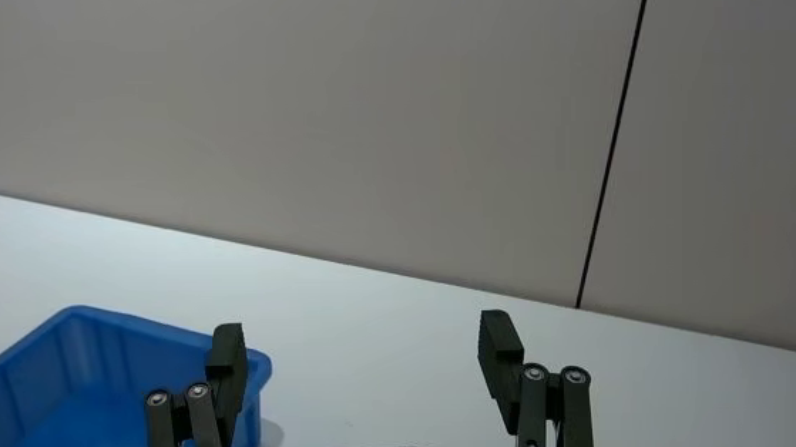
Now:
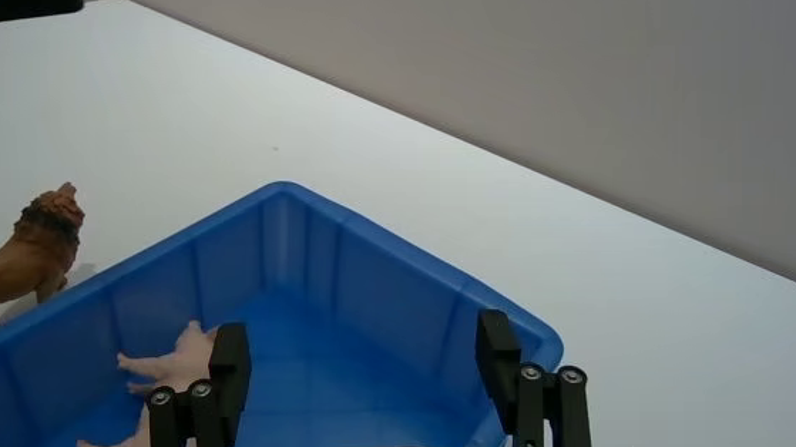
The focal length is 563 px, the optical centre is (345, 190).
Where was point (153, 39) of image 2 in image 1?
out of view
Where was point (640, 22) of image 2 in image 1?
[320, 138]
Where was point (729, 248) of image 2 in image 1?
[422, 276]
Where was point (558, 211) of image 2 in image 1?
[304, 279]
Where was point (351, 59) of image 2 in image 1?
[129, 195]
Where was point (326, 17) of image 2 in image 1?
[101, 166]
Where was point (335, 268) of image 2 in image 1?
[124, 361]
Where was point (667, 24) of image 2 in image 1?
[336, 138]
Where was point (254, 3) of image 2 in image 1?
[35, 163]
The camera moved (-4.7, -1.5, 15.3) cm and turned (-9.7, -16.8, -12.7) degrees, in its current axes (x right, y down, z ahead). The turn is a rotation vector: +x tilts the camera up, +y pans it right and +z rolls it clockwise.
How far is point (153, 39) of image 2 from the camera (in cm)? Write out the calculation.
Match in image 1: out of view, so can't triangulate
Estimated depth ≈ 66.7 cm
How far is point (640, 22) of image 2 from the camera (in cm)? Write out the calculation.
Match in image 1: (320, 138)
Lens distortion: small
Without the rotation = (320, 138) rotated by (9.7, 16.8, 12.7) degrees = (513, 51)
Shift in x = 513 − 640 = -127 px
Pixels from centre = 513 − 345 = 168 px
Depth = (focal length × move right − pixels from centre × move ahead) ÷ shift = (563 × (-4.7) − 168 × 15.3) ÷ (-127) = (-2646.1 − 2570.4) ÷ (-127) = -5216.5 ÷ (-127) = 41.1 cm
